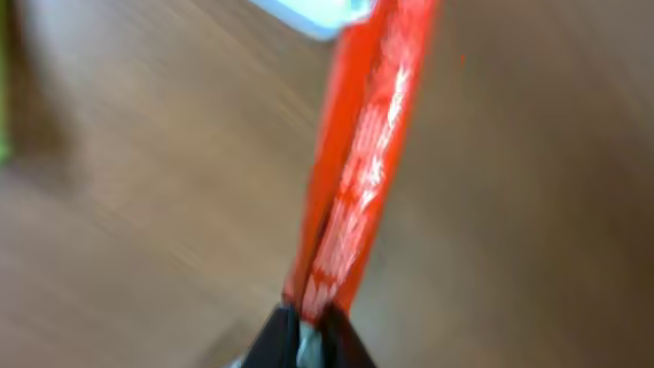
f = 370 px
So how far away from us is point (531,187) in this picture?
Around 0.350 meters.
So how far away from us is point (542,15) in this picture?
Around 0.337 meters.
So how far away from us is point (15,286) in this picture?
Around 0.222 meters.
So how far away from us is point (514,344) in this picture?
Around 0.359 meters.
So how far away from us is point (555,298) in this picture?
Around 0.372 meters.
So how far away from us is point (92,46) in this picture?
Around 0.226 meters.
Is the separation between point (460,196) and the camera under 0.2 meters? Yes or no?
no
